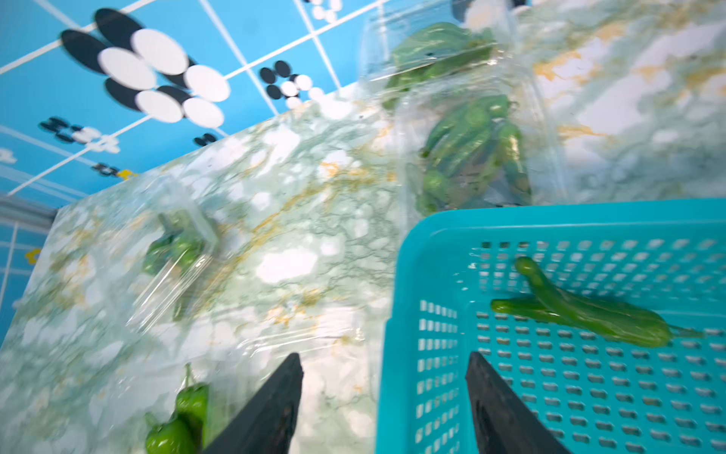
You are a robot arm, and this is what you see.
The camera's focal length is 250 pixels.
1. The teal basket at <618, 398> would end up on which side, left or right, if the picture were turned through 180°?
Left.
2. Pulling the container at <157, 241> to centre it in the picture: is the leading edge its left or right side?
Right.
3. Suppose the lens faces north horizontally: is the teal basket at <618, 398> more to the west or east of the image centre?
East.
